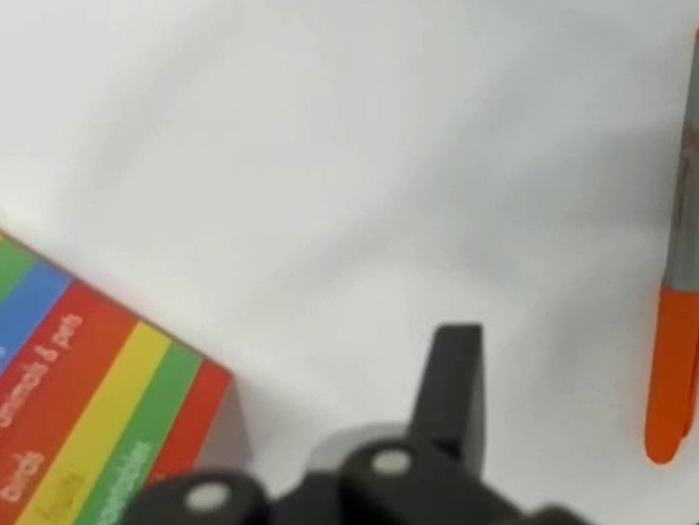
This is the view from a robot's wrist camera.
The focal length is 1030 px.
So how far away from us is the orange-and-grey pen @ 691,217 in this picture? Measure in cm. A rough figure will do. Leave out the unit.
27
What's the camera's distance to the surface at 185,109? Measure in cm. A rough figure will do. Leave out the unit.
28
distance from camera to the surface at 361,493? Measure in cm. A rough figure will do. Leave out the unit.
11
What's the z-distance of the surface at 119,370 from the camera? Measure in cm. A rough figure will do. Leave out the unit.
29
